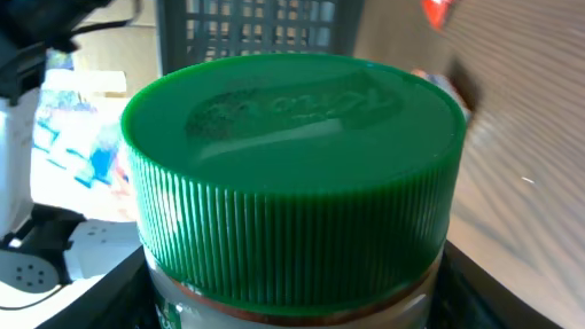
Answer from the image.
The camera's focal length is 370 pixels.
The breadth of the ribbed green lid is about 58 mm.
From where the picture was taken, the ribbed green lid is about 67 mm away.
